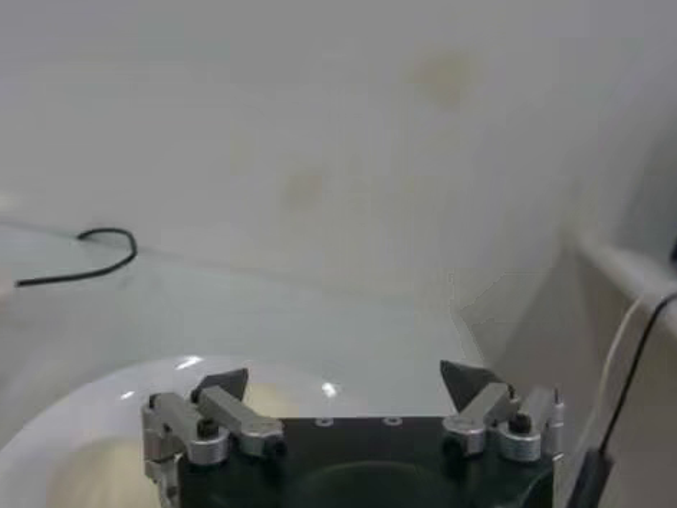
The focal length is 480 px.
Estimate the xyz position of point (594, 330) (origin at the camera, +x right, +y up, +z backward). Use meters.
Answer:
(0.368, -0.110, -0.686)

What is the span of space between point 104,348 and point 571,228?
60.1 centimetres

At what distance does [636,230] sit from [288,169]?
47.0 centimetres

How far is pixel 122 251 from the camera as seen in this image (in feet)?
2.26

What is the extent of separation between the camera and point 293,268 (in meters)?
0.68

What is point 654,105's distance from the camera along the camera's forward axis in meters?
0.59

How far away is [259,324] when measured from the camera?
650mm

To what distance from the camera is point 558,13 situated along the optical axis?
557 mm

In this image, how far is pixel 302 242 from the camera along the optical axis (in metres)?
0.66

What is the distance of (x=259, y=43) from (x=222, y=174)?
0.17 meters

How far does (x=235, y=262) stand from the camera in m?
0.68

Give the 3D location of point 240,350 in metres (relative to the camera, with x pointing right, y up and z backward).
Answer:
(-0.121, -0.119, -0.581)

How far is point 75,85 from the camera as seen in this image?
0.60 m

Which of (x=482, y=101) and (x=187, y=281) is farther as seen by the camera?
(x=187, y=281)

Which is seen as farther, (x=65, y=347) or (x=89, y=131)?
(x=89, y=131)

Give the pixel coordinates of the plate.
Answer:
(151,387)

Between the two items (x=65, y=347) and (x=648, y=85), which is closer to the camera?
(x=65, y=347)

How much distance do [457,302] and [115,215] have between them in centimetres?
50.3
